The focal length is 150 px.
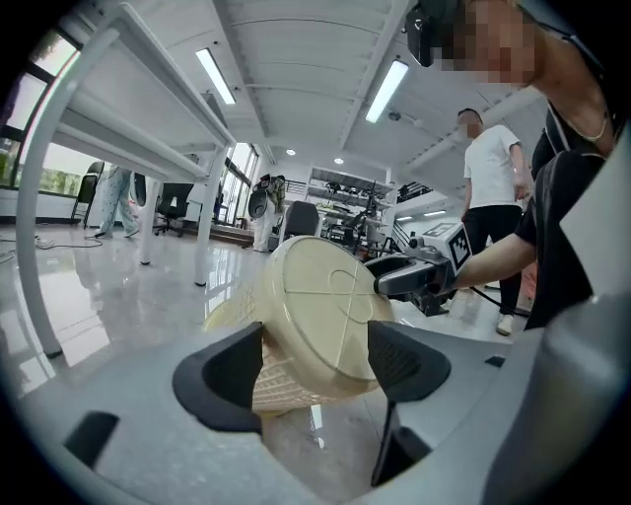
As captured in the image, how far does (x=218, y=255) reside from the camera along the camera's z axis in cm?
147.7

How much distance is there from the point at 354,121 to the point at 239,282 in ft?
11.69

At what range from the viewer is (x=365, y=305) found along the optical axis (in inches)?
6.50

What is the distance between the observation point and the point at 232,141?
0.62 metres

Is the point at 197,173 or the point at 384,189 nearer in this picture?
the point at 197,173

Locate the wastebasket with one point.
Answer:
(325, 316)

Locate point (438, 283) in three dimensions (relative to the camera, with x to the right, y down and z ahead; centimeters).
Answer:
(19.2, 5.4, 18.7)

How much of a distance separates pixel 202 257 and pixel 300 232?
1.49 meters

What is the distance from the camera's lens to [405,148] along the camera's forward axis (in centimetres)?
286.5

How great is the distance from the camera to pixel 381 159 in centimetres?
350.6

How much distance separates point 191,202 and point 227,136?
3.77 m

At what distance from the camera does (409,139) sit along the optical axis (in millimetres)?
2524

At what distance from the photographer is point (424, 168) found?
332.2cm

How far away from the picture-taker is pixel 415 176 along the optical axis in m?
3.60

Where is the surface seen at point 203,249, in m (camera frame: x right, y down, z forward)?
(-0.556, 0.003, 0.648)

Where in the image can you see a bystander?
[489,197]

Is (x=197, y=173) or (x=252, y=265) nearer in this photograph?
(x=197, y=173)

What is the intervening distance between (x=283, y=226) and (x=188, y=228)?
2.79 m

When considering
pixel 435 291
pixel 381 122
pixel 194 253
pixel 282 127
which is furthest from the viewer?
pixel 282 127
